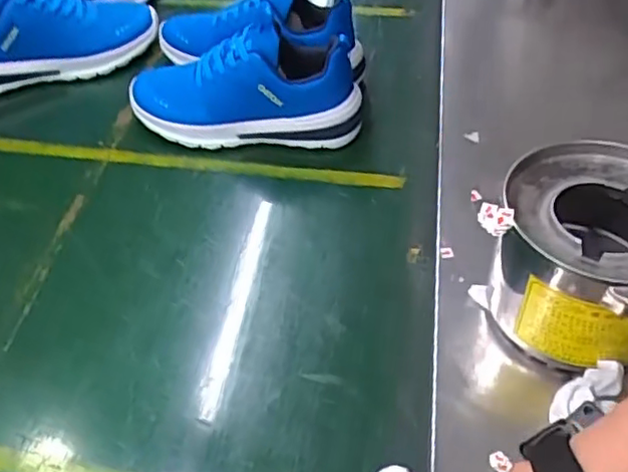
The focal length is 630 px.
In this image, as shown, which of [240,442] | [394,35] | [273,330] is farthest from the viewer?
[394,35]

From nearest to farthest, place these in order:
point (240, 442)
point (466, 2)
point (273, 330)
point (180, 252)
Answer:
point (240, 442) → point (273, 330) → point (180, 252) → point (466, 2)

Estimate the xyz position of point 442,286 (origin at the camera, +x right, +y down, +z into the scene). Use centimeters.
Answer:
(10.9, 4.3, 53.7)

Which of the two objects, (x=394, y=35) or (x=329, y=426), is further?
(x=394, y=35)

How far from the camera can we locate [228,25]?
73.5 cm

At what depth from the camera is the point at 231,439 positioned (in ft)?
1.61

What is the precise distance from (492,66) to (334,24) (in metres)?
0.68

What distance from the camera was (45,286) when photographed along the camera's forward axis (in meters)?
0.59

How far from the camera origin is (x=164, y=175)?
686mm

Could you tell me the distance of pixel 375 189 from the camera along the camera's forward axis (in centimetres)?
66.3

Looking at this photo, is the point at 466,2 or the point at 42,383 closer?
the point at 42,383

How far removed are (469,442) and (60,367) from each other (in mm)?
332

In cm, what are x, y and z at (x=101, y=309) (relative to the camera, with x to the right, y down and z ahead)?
(-18.9, 6.6, 56.4)

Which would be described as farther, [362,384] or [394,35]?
[394,35]

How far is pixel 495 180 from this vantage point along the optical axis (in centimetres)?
63.7

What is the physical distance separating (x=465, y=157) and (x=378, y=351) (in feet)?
0.77

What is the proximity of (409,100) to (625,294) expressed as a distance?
1.316ft

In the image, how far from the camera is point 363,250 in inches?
23.86

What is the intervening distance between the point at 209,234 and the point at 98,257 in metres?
0.11

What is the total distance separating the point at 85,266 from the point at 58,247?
1.58 inches

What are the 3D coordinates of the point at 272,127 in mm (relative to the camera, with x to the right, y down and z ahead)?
(-44, -116, 678)

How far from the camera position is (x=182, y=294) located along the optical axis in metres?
0.58

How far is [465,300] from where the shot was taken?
52.7 centimetres
